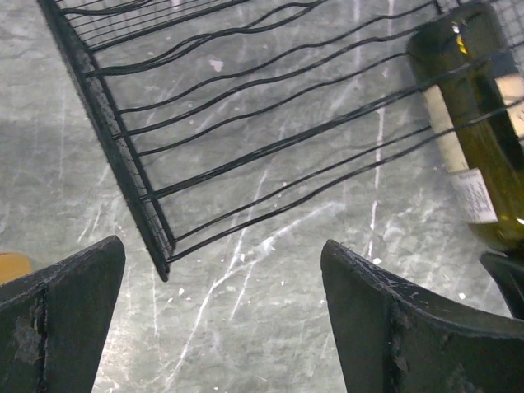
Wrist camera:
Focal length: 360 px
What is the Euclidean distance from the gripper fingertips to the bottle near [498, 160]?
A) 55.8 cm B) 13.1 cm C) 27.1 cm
C
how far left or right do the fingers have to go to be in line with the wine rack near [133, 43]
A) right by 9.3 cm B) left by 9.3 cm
B
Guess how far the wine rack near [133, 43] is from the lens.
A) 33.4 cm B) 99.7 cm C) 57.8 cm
A
